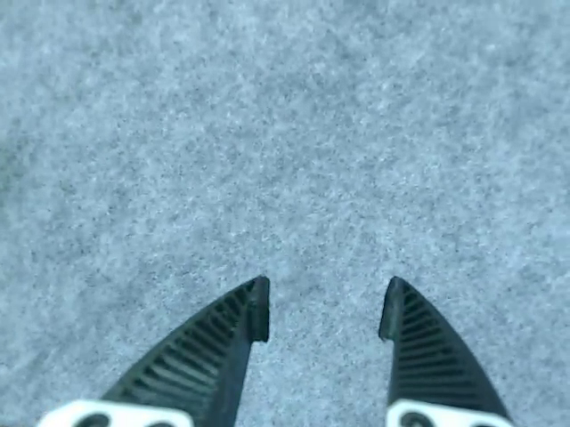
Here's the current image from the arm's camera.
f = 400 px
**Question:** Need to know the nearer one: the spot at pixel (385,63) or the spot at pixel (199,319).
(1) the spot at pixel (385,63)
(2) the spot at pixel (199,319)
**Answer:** (2)

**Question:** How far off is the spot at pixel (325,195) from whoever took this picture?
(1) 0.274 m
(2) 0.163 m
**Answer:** (2)

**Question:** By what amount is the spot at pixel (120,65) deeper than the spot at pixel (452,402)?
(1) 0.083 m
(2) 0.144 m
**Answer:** (1)

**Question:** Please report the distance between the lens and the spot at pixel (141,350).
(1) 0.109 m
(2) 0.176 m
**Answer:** (2)

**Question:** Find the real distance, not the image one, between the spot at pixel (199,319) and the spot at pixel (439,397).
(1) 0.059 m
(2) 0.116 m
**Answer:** (1)

